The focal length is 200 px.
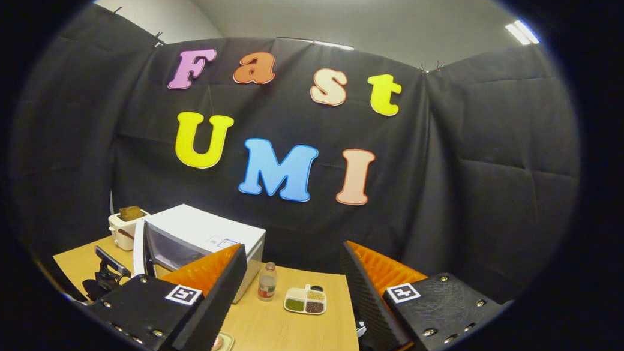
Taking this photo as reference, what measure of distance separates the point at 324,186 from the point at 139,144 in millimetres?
1144

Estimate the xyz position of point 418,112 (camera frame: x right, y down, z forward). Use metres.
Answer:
(0.636, -0.404, 0.949)

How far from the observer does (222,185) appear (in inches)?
34.59

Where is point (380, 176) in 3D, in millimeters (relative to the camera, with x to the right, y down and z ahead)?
(348, 10, 929)

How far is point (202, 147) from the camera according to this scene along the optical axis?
0.86 metres

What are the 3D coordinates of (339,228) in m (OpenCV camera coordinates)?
(0.142, 0.301, 0.916)

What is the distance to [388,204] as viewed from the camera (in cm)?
92.9

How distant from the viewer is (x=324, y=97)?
91.0 cm

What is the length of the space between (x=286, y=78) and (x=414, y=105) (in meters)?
0.76

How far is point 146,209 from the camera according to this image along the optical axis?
0.83 metres

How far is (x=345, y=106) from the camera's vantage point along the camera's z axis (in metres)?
0.92

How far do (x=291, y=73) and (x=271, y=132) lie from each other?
39.8cm

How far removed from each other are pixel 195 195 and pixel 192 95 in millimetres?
651

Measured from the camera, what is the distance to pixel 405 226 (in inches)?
34.41

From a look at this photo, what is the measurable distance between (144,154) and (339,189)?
1.15 metres

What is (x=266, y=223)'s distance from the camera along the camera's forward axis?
35.34 inches

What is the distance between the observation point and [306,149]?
35.54 inches

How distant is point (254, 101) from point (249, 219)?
2.240 feet
